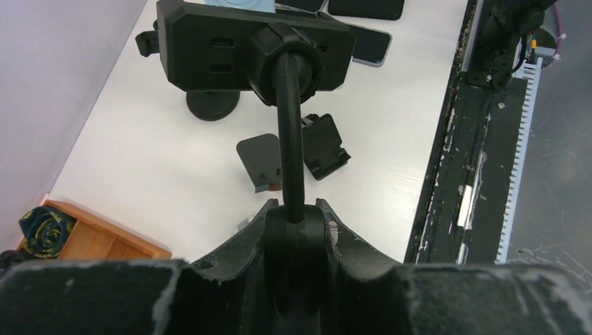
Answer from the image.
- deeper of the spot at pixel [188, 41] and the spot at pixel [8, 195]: spot at pixel [8, 195]
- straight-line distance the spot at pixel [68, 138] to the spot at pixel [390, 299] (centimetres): 79
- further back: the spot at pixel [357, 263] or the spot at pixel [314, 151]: spot at pixel [314, 151]
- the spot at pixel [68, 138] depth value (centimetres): 64
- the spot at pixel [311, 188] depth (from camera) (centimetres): 54
